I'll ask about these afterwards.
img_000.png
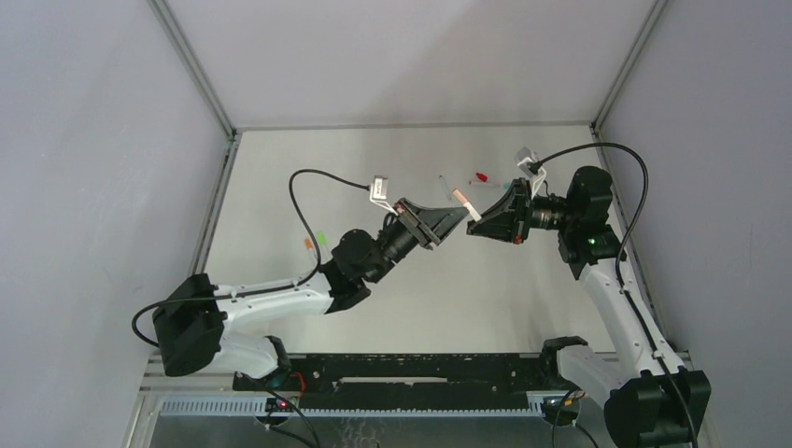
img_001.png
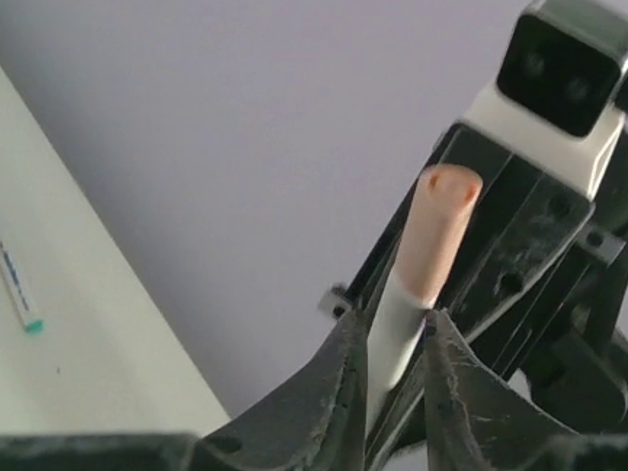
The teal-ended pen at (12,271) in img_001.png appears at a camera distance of 0.546 meters.
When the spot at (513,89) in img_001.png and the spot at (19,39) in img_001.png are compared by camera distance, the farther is the spot at (19,39) in img_001.png.
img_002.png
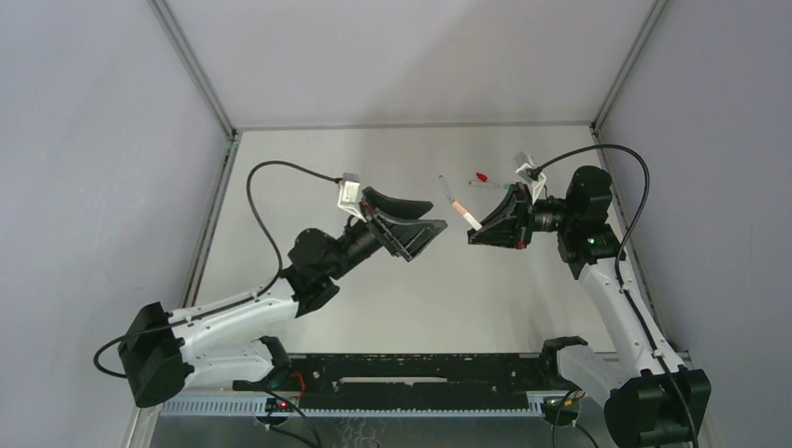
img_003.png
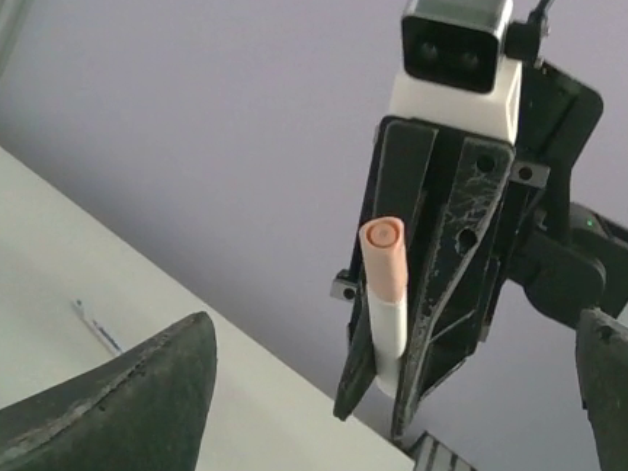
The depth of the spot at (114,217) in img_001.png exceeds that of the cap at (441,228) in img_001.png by 0.640 meters.
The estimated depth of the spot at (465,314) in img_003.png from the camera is 0.270 meters.
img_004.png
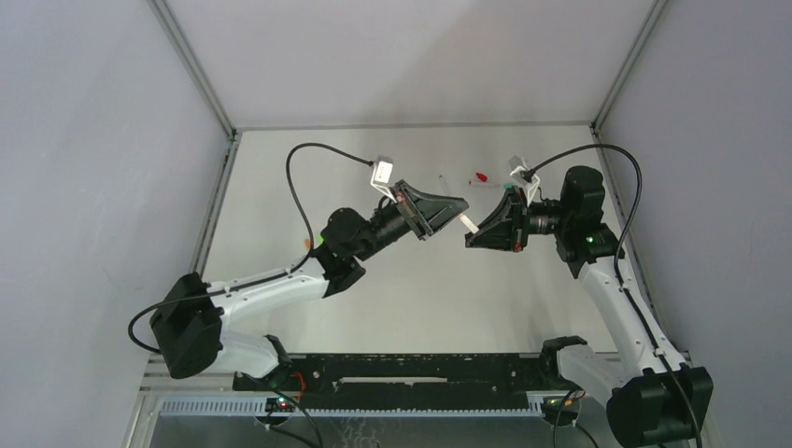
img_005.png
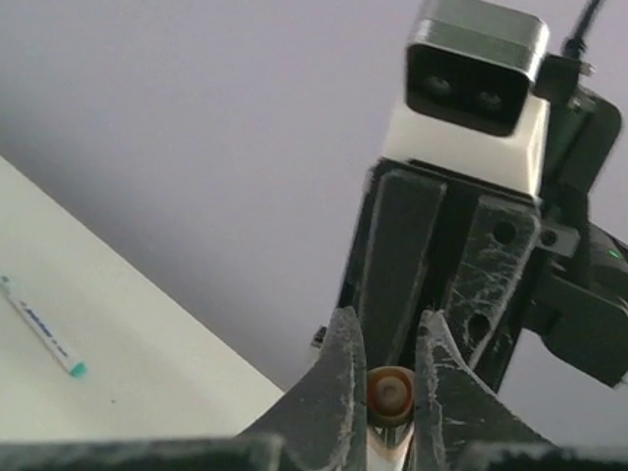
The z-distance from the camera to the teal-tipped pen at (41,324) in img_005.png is 0.570 meters.
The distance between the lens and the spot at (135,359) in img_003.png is 0.116 meters.
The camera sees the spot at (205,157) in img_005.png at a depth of 0.725 meters.
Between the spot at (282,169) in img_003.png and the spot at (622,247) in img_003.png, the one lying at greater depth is the spot at (282,169) in img_003.png.
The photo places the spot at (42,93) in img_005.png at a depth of 0.751 meters.
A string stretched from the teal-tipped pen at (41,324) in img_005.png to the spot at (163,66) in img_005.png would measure 0.303 meters.
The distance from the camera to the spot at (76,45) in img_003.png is 0.822 meters.
